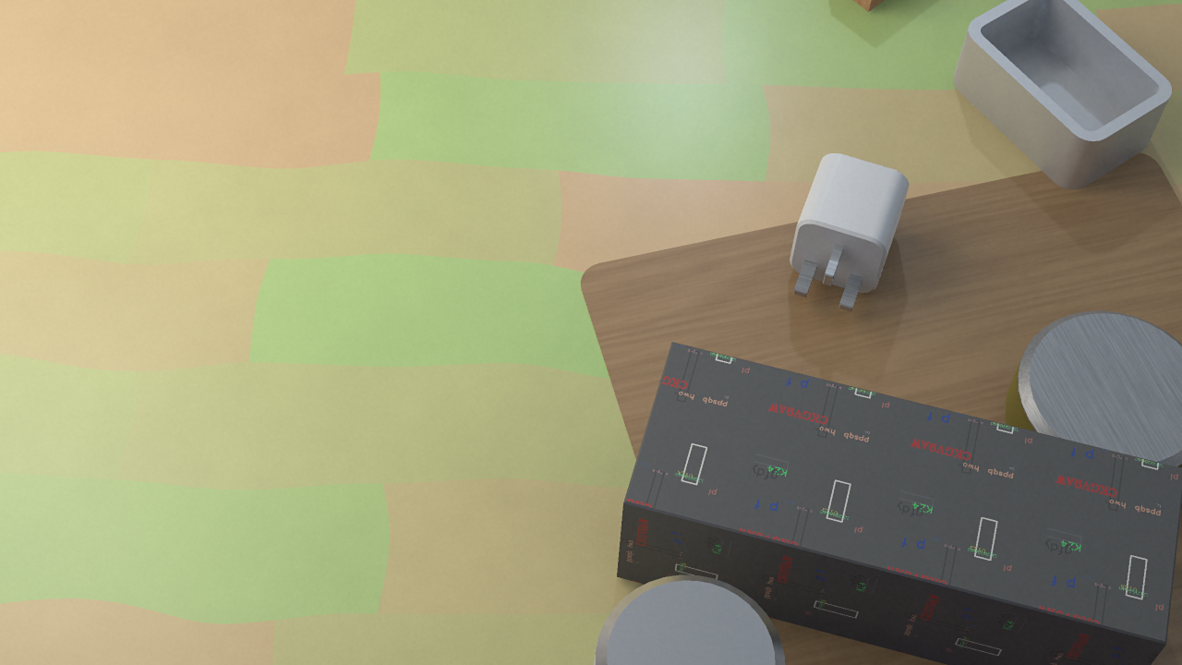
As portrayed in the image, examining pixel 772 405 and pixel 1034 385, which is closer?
pixel 772 405

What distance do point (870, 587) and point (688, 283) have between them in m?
0.198

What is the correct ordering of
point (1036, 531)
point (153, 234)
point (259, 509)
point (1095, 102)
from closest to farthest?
1. point (1036, 531)
2. point (259, 509)
3. point (153, 234)
4. point (1095, 102)

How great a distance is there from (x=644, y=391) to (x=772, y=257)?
0.098m

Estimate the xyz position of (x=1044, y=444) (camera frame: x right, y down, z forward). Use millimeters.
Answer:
(184, 45, 719)

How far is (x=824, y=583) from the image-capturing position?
0.711 meters

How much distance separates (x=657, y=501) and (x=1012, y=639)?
152 millimetres

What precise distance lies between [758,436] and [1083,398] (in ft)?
0.515

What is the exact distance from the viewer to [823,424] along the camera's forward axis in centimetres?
72.2

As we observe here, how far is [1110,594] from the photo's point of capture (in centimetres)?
68.4

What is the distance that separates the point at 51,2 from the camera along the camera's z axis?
36.56 inches

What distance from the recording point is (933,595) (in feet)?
2.275

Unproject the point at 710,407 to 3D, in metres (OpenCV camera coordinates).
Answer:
(0.049, 0.031, 0.725)

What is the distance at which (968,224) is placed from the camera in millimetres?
865

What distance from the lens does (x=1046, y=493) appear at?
70.7cm

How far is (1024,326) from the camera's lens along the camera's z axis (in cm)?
83.4

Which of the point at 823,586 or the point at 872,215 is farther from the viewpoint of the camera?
the point at 872,215
